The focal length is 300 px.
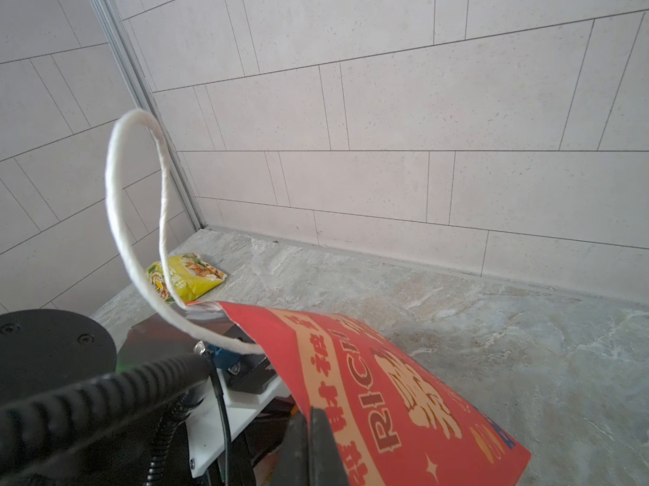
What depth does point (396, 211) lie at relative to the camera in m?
0.571

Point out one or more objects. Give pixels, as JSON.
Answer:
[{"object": "red paper bag", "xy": [396, 400]}, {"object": "white cord handle", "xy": [116, 207]}]

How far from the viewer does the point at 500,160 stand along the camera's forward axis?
45.2 centimetres

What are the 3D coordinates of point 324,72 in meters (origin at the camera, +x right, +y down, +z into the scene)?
(-0.002, -0.257, 0.499)

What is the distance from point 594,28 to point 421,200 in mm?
269

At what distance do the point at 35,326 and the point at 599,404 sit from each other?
51.0 cm

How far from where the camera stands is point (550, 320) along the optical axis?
0.442m

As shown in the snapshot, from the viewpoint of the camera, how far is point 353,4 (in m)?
0.433

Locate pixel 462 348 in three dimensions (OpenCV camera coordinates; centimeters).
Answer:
(19.0, 13.8, 43.0)

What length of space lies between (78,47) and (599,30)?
2.829ft

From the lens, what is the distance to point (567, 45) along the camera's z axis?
1.194ft

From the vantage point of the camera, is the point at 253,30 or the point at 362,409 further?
the point at 253,30

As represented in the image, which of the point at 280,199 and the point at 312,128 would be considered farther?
the point at 280,199

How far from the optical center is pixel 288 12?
1.566 ft

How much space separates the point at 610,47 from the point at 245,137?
1.854 ft

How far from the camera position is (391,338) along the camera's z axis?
460 millimetres

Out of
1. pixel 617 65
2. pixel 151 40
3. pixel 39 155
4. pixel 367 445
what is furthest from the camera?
pixel 151 40

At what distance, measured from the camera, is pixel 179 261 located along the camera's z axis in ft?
2.116
